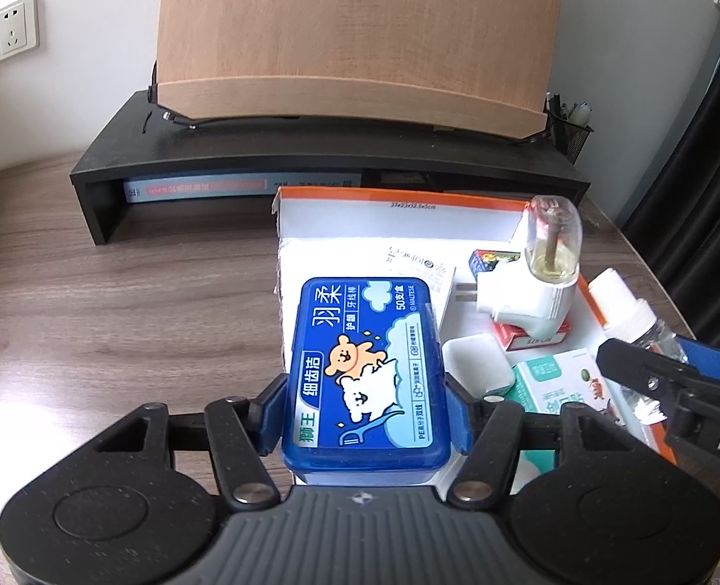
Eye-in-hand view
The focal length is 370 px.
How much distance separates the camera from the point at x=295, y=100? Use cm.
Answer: 28.0
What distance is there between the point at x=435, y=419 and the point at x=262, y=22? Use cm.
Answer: 31.6
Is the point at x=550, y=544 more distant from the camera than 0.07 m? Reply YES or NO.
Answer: NO
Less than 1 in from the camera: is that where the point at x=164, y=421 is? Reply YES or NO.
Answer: NO
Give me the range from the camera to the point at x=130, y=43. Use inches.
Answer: 12.1
